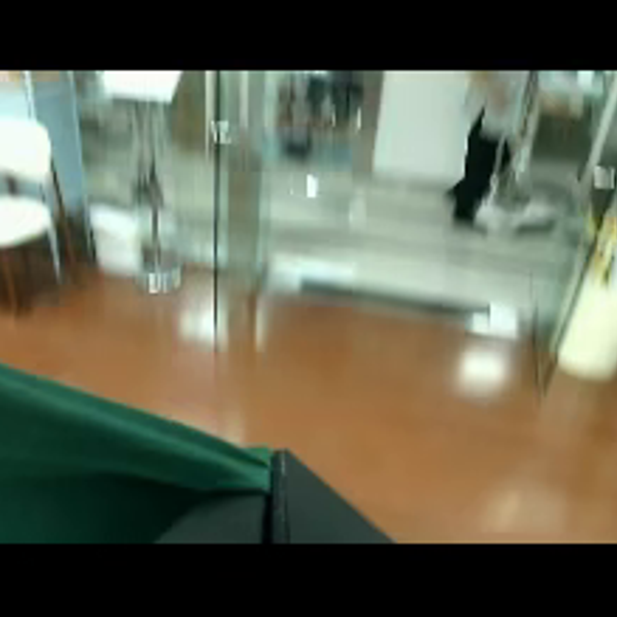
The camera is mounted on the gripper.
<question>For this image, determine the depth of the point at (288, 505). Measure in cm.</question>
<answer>15.7cm, roughly.</answer>
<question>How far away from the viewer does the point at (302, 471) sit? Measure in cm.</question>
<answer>Roughly 18.1cm from the viewpoint.</answer>
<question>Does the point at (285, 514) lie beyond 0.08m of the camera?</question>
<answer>yes</answer>
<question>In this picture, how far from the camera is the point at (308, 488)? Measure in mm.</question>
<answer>Looks like 168mm.</answer>
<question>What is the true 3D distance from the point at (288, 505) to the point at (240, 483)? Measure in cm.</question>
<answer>~1.4cm</answer>
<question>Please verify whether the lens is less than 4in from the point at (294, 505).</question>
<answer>no</answer>
